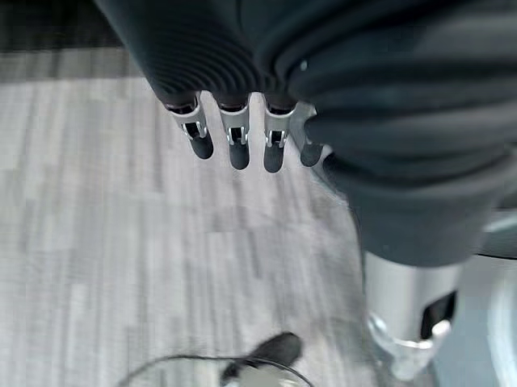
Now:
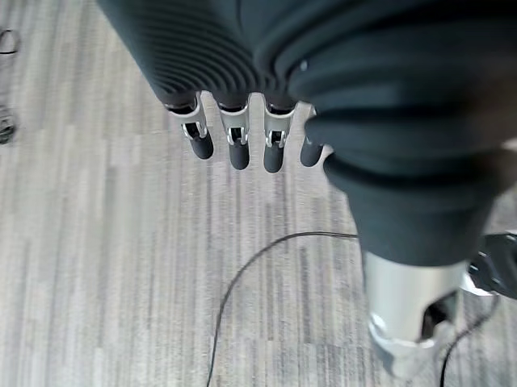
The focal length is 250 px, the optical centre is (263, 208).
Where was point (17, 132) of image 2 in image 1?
out of view
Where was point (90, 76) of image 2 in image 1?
out of view
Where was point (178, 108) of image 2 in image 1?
on the gripper
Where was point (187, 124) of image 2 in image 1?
on the gripper
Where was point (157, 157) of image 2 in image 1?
[5, 283]
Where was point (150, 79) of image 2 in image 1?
on the gripper
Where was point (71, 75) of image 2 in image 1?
out of view
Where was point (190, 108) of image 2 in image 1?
on the gripper
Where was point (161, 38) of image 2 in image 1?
on the gripper
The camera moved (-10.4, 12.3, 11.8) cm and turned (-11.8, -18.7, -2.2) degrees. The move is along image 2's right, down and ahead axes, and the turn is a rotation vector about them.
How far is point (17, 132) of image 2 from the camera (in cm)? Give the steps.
In image 1: out of view, so can't triangulate
Depth by eye ≈ 64.1 cm
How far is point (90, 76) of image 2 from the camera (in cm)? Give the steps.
In image 1: out of view, so can't triangulate
Depth by eye ≈ 61.4 cm
